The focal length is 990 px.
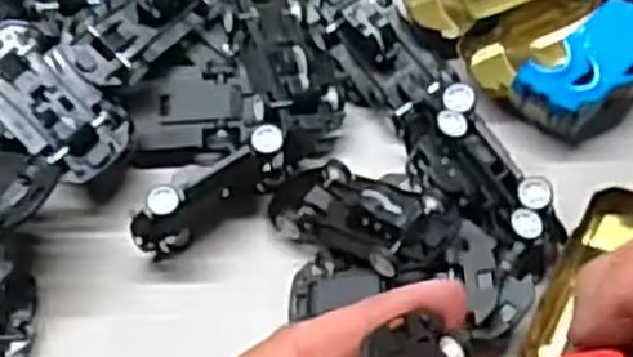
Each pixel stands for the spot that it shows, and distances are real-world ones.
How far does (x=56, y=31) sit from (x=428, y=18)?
0.135 metres

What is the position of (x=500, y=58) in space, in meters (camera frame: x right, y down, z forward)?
(0.066, -0.043, 0.358)

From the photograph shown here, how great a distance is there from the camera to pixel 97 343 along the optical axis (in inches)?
12.65

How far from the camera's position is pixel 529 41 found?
1.176 ft

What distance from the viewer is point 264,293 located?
325 millimetres

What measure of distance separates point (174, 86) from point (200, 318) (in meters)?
0.080

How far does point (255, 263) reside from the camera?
33.1 cm

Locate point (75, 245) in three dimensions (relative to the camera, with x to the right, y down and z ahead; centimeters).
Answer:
(-8.2, 2.3, 33.7)

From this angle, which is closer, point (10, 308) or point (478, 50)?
point (10, 308)

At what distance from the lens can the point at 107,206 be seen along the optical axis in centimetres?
34.5

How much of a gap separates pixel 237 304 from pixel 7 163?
0.089 meters

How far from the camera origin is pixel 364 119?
0.352 m

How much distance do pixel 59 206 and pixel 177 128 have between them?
4.9 cm

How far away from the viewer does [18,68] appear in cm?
33.1

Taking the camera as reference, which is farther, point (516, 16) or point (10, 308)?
point (516, 16)

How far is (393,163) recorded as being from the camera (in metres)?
0.339

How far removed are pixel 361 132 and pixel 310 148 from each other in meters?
0.020

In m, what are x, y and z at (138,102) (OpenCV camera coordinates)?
(-0.062, -0.026, 0.343)

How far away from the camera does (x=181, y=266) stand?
333 millimetres

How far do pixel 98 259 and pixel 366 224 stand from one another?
9.4cm
